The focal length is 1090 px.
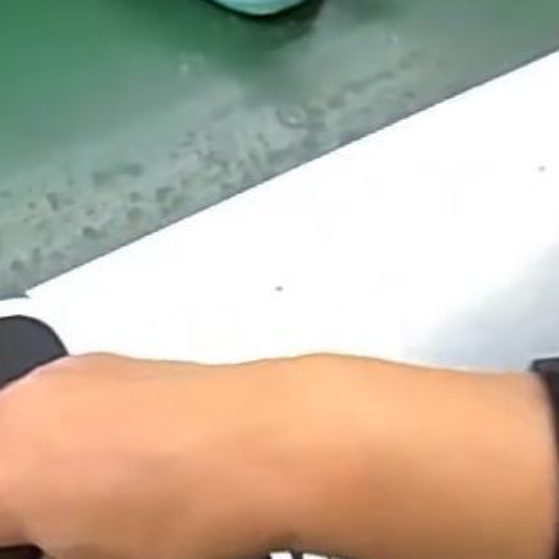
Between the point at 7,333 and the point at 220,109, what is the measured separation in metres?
0.200

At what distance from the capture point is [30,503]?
0.937 feet

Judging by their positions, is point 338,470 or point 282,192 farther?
point 282,192

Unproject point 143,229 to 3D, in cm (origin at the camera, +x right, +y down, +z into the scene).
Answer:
(-6.6, -2.4, 52.5)

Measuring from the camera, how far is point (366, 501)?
0.877ft

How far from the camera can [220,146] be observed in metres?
0.555

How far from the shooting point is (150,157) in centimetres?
54.6

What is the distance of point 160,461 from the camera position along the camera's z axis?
0.916ft

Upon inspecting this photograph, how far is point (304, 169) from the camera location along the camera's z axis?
551mm

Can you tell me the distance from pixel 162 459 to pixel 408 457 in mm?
61

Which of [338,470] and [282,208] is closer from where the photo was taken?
[338,470]

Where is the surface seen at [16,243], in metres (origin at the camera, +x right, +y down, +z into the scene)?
(-0.126, -0.017, 0.511)

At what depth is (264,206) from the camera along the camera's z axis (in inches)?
20.97

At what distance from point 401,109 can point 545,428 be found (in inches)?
12.69

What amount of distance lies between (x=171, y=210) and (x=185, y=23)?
119 millimetres

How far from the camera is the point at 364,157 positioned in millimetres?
557

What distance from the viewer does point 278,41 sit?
60.2cm

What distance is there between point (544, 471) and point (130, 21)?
391 mm

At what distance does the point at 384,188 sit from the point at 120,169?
0.430ft

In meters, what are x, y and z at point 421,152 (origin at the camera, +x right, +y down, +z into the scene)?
(0.070, -0.065, 0.559)

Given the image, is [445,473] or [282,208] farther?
[282,208]
